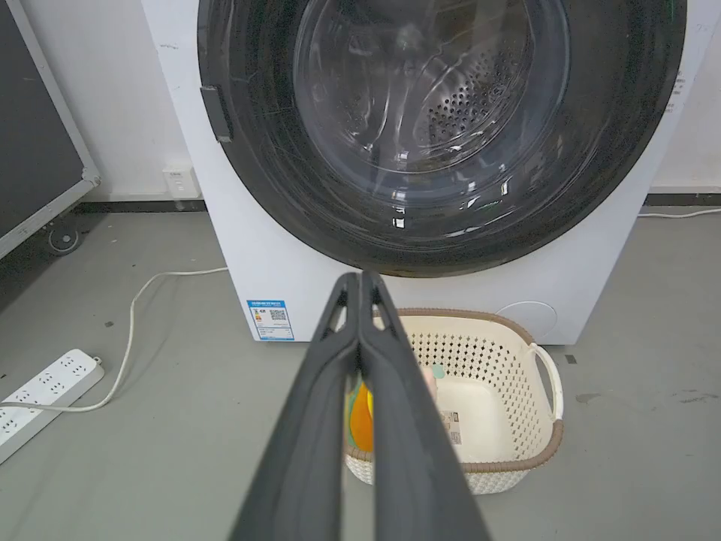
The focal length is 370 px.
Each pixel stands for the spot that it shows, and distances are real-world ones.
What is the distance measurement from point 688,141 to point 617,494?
3.057 ft

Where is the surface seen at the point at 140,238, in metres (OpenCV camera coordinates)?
(-0.673, -0.097, 1.118)

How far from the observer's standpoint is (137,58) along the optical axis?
3.002ft

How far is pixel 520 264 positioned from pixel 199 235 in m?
0.920

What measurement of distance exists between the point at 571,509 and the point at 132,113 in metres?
1.318

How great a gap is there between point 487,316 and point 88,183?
116.2cm

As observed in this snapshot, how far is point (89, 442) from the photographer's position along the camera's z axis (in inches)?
24.53

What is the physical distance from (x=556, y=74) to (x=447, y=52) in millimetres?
126

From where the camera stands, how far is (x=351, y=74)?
43.0 centimetres

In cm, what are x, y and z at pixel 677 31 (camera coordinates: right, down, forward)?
(29.3, -22.1, 30.9)

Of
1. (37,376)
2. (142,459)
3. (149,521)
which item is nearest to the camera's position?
(149,521)

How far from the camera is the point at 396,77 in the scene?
43.0 centimetres

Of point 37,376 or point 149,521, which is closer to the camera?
point 149,521

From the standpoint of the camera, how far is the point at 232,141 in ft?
1.407

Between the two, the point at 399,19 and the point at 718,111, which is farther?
the point at 718,111

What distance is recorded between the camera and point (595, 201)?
422mm

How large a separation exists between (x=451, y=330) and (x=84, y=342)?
78.0cm

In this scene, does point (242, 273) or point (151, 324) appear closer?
point (242, 273)

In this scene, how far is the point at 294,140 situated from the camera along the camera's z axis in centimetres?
45.2

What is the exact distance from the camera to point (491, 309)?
61.3 cm

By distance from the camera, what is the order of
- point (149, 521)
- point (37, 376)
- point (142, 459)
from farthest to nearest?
1. point (37, 376)
2. point (142, 459)
3. point (149, 521)

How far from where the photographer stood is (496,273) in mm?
563

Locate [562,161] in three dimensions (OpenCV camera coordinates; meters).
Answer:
(0.232, -0.126, 0.410)
